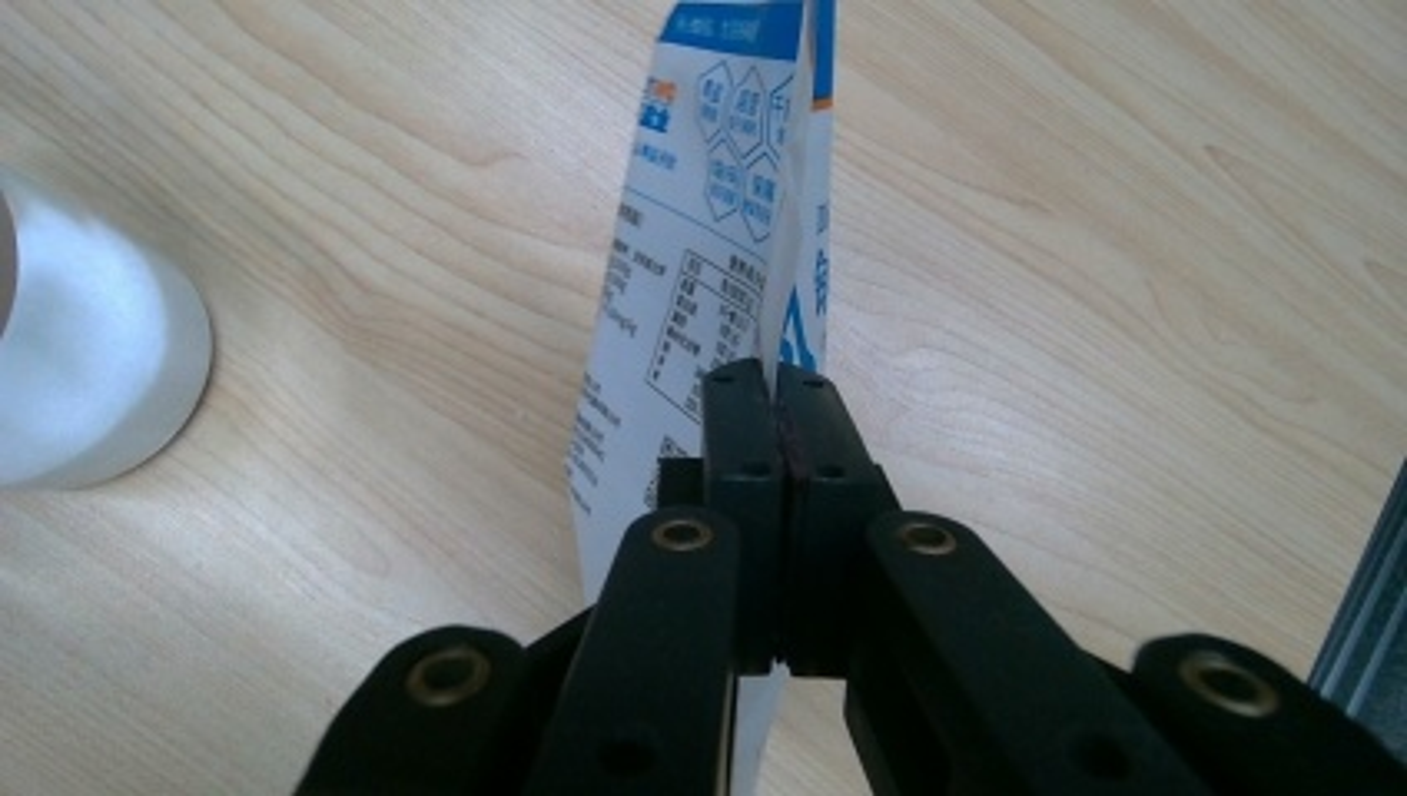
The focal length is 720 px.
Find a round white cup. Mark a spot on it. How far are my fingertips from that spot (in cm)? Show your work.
Where the fingertips would meet: pixel (759, 439), depth ≈ 11.2 cm
Round white cup: pixel (104, 323), depth ≈ 17.7 cm
Ahead = object depth − fingertip depth = 17.7 − 11.2 = 6.5 cm
Right of the fingertips ≈ -15.7 cm
Down from the fingertips ≈ -2.5 cm
Straight-line distance = √(ahead² + right² + down²) = √(6.5² + (-15.7)² + (-2.5)²) = 17.2 cm
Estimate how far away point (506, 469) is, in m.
0.228
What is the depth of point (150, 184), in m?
0.228
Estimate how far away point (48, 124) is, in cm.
22.7
